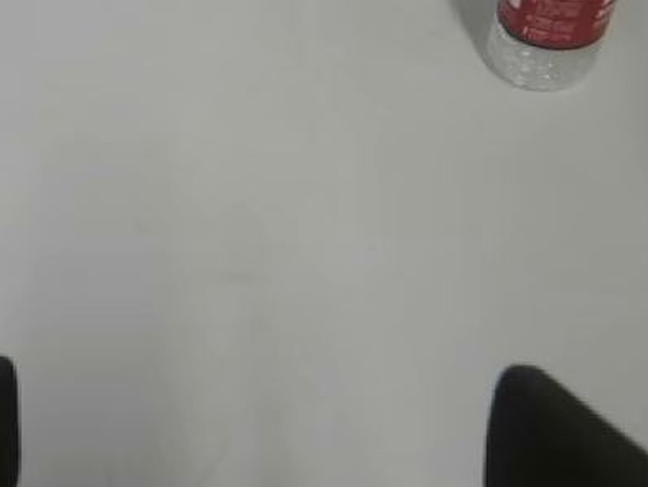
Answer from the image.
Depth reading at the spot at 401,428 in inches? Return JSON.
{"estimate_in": 14.2}
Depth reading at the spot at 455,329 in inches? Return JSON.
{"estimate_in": 15.3}
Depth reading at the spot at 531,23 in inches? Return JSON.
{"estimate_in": 17.7}
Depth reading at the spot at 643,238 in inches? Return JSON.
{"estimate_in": 16.7}
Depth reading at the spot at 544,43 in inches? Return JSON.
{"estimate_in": 18.1}
